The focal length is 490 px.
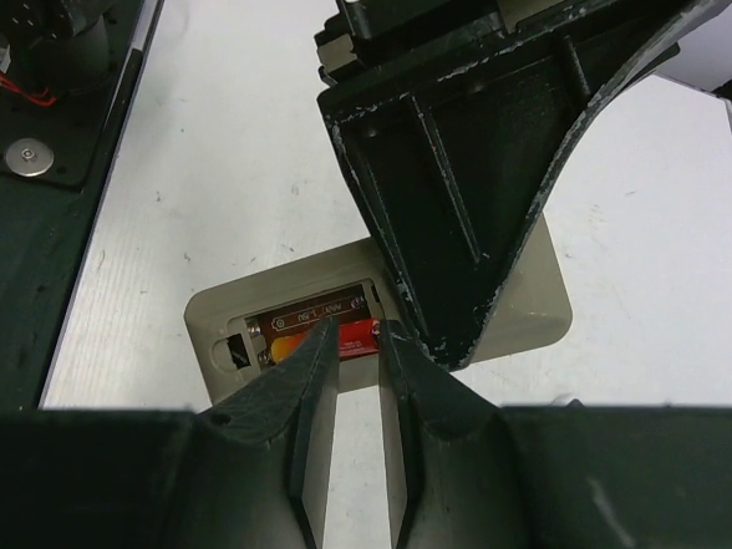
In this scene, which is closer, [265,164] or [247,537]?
[247,537]

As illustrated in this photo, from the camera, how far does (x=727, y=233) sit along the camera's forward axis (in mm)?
579

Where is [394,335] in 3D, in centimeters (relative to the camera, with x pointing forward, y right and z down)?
(12.6, 0.7, 1.6)

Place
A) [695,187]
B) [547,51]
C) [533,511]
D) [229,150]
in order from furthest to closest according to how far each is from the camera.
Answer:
[695,187]
[229,150]
[547,51]
[533,511]

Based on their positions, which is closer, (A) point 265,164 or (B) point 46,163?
(B) point 46,163

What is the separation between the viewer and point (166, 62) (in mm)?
408

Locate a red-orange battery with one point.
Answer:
(285, 344)

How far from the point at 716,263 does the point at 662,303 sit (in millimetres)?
111

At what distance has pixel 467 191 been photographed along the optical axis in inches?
5.21

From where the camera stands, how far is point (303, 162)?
16.57 inches

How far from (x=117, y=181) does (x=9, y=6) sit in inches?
4.87

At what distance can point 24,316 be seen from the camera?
1.044 feet

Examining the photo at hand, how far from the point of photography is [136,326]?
0.339 m

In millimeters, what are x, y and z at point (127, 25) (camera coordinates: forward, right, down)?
(398, -196, -205)

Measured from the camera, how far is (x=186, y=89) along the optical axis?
407 mm

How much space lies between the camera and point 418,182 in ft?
0.443

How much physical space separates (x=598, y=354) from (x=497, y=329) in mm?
370

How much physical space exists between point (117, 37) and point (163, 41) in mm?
37
